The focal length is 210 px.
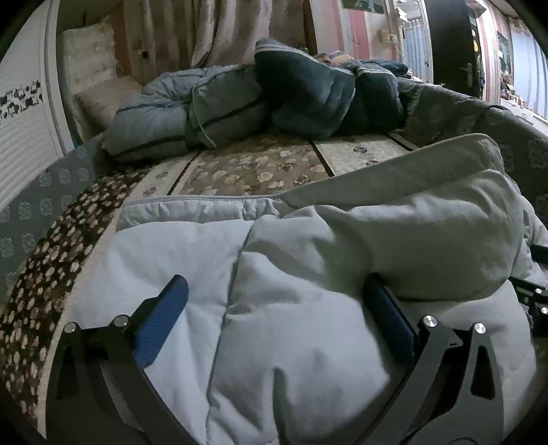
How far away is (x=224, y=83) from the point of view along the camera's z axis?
716 millimetres

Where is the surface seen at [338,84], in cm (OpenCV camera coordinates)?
(23.2, -47.8, 60.7)

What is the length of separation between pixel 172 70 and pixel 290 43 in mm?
1012

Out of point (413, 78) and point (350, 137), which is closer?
point (350, 137)

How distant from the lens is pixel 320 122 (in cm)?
65.3

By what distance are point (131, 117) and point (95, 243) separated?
65.1 centimetres

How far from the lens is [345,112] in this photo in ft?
2.07

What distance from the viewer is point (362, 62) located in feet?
2.92

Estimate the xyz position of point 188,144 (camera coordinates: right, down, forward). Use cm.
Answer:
(-34.6, -31.8, 79.5)

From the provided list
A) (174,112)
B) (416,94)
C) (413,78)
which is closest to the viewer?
(416,94)

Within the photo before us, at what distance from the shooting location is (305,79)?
1.930 feet

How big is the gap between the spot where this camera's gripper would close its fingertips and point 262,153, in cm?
56.5

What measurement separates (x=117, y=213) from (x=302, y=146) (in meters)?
0.61

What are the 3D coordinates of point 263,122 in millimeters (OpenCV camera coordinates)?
(-36, -391, 777)

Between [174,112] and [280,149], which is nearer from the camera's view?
[280,149]

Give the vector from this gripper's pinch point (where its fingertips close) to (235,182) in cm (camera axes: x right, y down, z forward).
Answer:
(-9.2, -13.1, 38.5)

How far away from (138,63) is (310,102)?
5.726 feet

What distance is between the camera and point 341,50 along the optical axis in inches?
50.09

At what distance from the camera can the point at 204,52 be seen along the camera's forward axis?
1148 millimetres

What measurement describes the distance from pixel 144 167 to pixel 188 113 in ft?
1.00

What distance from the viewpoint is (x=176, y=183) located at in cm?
58.2

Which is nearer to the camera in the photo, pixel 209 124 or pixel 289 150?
pixel 289 150

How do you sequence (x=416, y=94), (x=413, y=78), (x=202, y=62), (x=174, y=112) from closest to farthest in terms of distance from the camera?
1. (x=416, y=94)
2. (x=174, y=112)
3. (x=413, y=78)
4. (x=202, y=62)

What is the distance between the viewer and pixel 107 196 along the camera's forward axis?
24.73 inches

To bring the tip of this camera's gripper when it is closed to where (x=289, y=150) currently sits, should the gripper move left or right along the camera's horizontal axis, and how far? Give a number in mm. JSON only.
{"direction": "right", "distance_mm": 52}

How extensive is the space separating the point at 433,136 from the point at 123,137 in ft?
4.03
